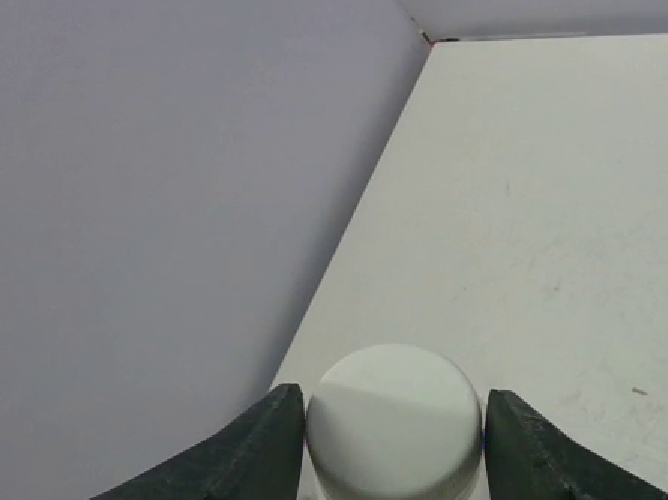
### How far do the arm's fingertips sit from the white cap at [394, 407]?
0.002m

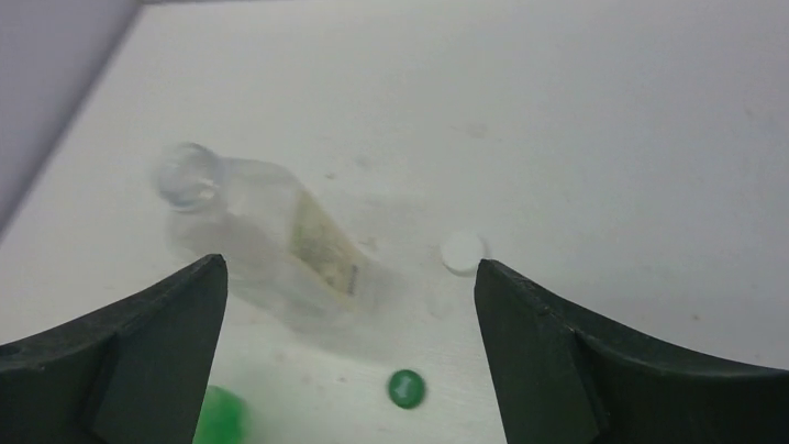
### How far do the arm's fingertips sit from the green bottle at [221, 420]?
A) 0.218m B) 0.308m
B)

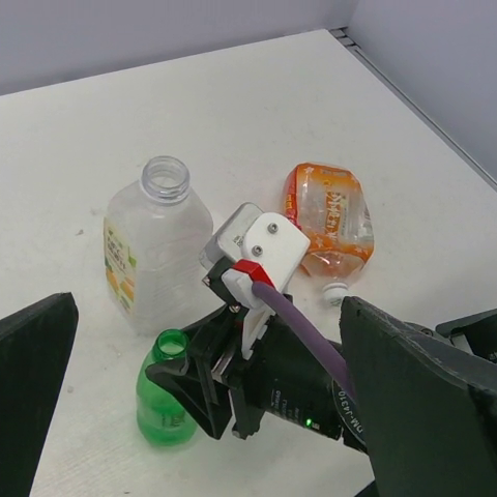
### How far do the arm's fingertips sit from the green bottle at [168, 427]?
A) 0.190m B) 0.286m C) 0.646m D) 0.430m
B)

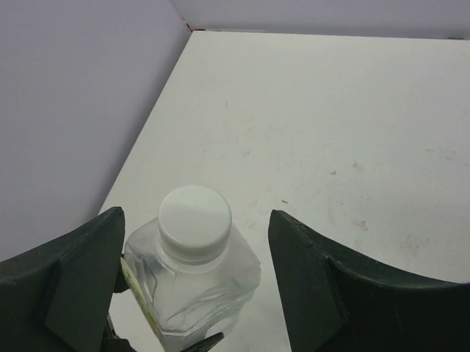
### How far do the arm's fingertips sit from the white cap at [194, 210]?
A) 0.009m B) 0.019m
B)

